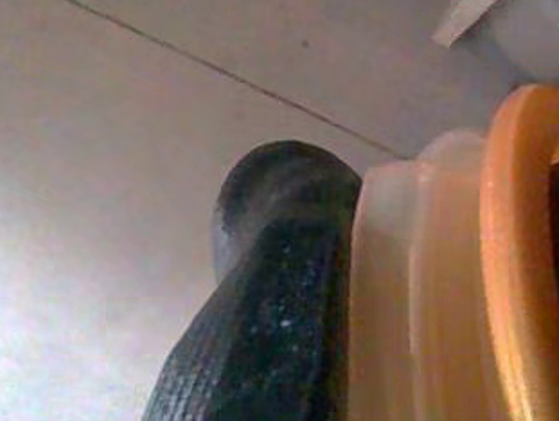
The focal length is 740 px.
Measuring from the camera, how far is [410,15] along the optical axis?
2.121 feet

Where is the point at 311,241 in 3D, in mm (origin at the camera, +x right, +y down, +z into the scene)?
(4, 3, 77)

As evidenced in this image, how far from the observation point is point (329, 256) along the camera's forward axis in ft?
0.250

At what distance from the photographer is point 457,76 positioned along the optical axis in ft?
2.125

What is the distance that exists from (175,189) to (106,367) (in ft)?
0.539

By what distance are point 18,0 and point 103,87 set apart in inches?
4.07

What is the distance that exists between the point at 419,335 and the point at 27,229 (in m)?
0.641

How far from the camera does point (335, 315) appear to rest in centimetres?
7.1

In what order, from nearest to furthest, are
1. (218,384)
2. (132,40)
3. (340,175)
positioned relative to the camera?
(218,384) → (340,175) → (132,40)

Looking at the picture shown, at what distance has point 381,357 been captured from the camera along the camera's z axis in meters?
0.076

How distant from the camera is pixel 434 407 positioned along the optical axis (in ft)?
0.231

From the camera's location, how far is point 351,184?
0.327 feet

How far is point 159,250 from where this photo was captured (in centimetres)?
66.8

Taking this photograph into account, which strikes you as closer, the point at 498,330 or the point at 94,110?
the point at 498,330

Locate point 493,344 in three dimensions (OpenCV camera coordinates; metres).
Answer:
(0.020, 0.013, 0.069)

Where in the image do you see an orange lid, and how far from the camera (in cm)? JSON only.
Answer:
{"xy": [511, 313], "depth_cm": 6.7}

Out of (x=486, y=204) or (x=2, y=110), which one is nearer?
(x=486, y=204)

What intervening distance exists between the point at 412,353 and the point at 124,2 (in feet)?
2.099
